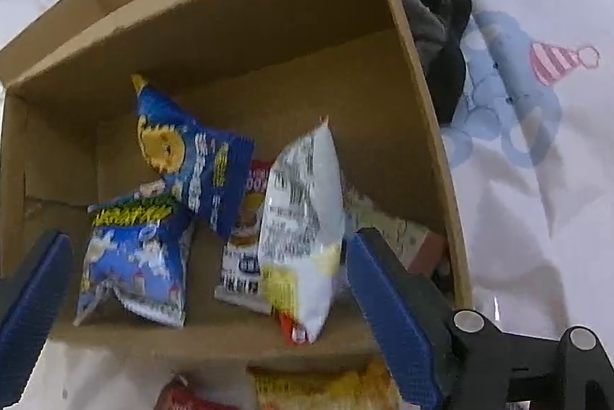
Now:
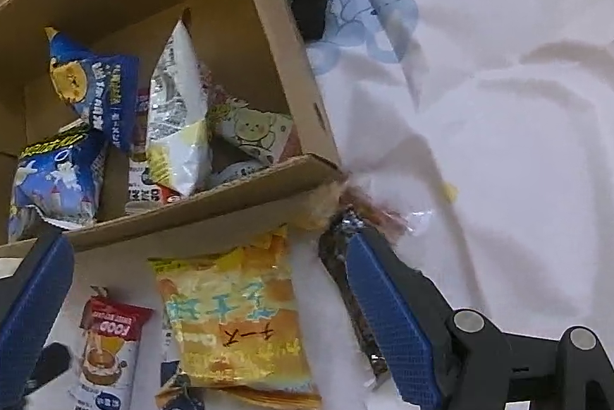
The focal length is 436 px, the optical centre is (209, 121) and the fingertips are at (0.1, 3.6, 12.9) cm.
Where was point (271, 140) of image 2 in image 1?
[397, 251]
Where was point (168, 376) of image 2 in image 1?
out of view
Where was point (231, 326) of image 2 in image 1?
out of view
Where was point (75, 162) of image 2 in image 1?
[162, 241]
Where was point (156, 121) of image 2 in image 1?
[276, 227]
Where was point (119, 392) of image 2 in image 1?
out of view
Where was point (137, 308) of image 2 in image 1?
[222, 405]
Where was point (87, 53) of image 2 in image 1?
[184, 117]
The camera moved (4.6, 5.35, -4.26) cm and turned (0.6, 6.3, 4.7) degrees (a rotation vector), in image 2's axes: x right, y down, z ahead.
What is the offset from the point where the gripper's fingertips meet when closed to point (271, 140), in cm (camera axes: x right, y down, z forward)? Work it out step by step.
In image 1: (397, 251)
Lens distortion: too large to triangulate
Estimated depth: about 26.3 cm
Right of the camera = (x - centre x) * depth / focal length = (271 - 209) * 26.3 / 436 = 3.7 cm
Down from the camera = (y - centre y) * depth / focal length = (140 - 121) * 26.3 / 436 = 1.1 cm
From the fingertips = (right, down, depth) - fingertips = (3.7, 1.1, 26.3) - (0.1, 3.6, 12.9) = (3.6, -2.5, 13.4) cm
Is that point where the fingertips would close? no
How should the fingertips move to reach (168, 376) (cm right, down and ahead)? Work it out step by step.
In image 1: out of view, so can't triangulate
Estimated depth: about 22.4 cm
Right of the camera: about -2.4 cm
Down from the camera: about 15.0 cm
From the fingertips = (right, down, depth) - fingertips = (-2.4, 15.0, 22.4) - (0.1, 3.6, 12.9) = (-2.5, 11.4, 9.5) cm
Is that point where the fingertips would close? no
